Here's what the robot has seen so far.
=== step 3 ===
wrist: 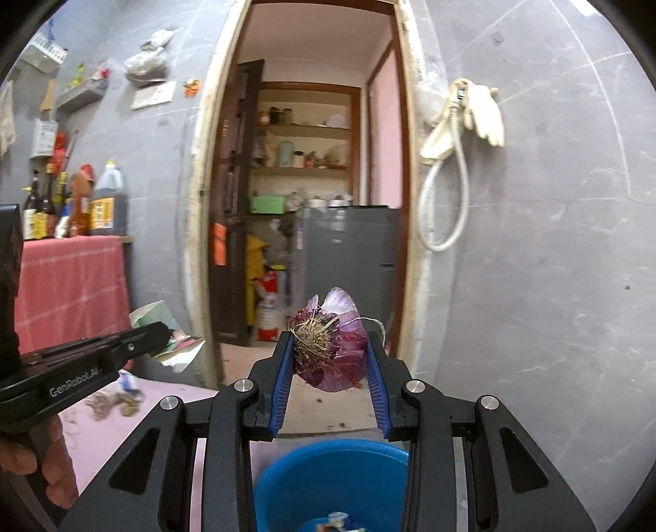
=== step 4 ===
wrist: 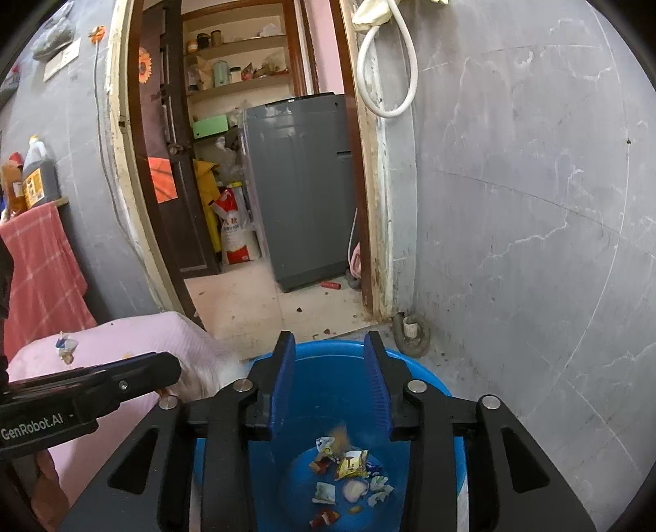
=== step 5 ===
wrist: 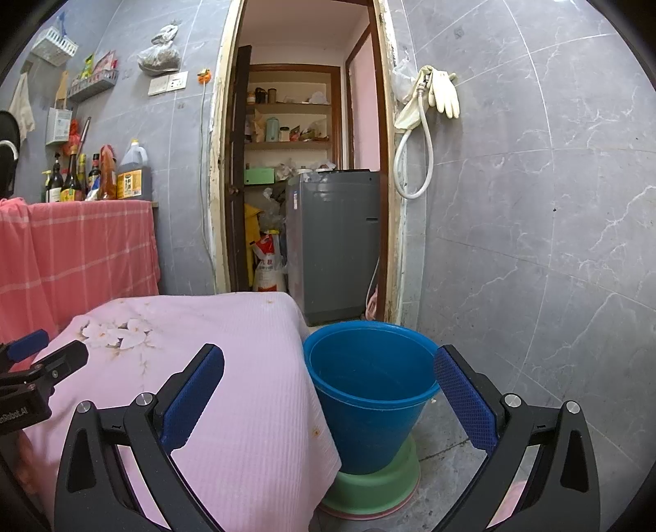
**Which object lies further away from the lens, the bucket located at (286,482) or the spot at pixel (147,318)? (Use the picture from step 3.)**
the bucket located at (286,482)

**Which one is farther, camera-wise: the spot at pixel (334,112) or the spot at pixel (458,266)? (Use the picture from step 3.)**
the spot at pixel (334,112)

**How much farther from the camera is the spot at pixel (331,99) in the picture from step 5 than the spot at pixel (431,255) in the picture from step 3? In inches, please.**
43.9 inches

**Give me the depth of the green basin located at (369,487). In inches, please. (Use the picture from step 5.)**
~15.0 inches

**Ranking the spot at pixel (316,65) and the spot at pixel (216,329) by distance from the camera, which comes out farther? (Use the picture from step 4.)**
the spot at pixel (316,65)

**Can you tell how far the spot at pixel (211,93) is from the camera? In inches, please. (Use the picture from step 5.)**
~27.6 inches

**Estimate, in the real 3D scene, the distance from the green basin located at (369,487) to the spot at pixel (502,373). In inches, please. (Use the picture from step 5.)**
~19.8 inches

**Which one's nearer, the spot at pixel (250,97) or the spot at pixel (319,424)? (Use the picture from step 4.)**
the spot at pixel (319,424)

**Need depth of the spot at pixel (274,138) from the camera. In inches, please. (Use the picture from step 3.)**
~72.6 inches

